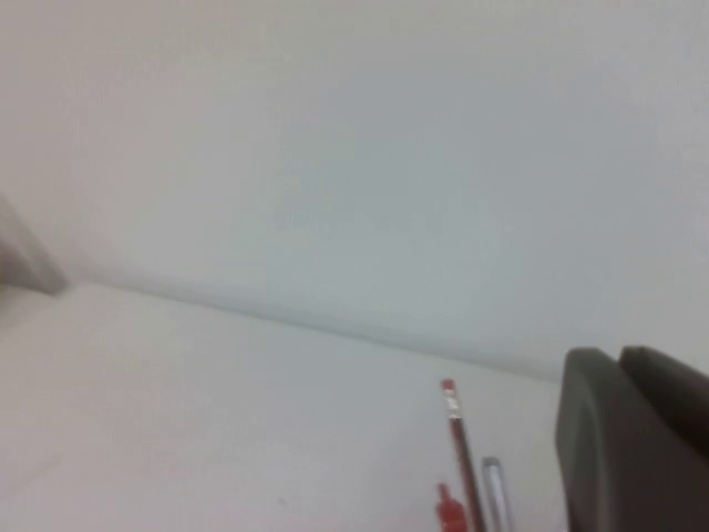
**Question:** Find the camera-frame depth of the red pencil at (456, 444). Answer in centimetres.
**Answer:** Its depth is about 57.9 centimetres.

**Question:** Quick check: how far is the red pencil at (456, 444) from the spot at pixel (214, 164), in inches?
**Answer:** I get 14.2 inches.

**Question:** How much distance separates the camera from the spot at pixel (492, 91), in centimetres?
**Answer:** Approximately 49.4 centimetres.

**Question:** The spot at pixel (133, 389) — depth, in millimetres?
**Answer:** 752 millimetres.

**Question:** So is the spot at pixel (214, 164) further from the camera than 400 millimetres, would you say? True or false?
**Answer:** true

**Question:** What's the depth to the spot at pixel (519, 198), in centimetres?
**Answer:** About 53.6 centimetres from the camera.

